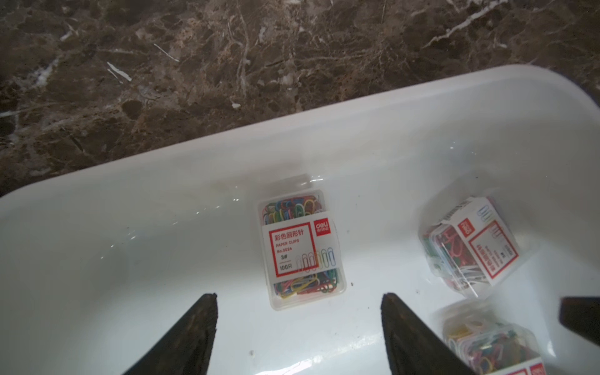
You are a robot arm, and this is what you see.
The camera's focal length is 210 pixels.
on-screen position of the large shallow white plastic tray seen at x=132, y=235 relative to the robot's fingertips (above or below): above
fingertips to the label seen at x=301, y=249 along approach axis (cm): 5
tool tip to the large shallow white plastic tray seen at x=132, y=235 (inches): 5
